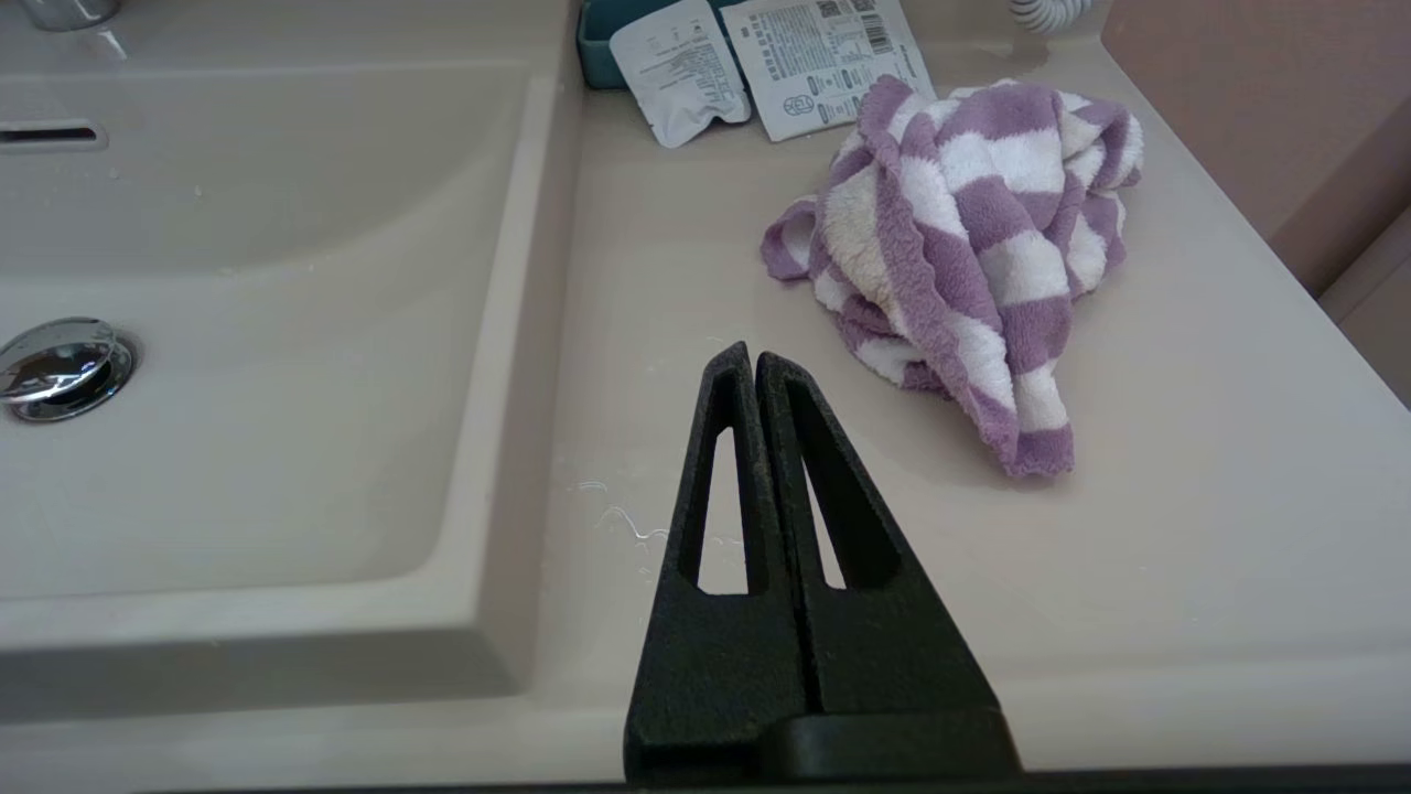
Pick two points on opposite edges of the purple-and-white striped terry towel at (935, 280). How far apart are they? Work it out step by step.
Physical size ≈ 13.4 cm
Opposite edges: (909, 388), (983, 88)
Size in the image = √((983 - 909)² + (388 - 88)²) = 309 px
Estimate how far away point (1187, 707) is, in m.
0.233
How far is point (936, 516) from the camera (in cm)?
28.2
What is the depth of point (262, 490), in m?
0.336
